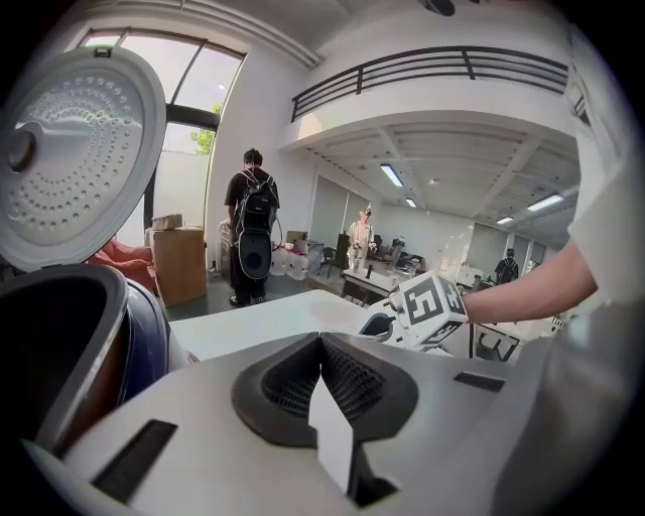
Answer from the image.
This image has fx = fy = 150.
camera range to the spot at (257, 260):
4.6 ft
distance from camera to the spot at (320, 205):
13.0 ft
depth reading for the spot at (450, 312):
0.4 ft
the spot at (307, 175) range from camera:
10.9 ft
